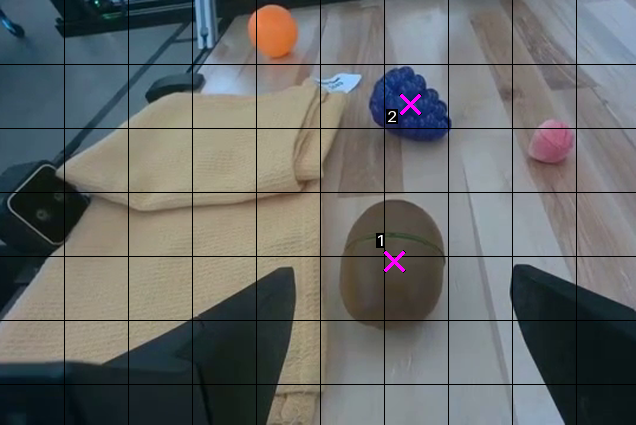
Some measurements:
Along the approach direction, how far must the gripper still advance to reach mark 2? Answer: ~19.1 cm
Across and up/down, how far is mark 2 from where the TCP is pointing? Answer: 2.0 cm to the right; 3.2 cm up
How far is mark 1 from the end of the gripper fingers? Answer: ~6.4 cm
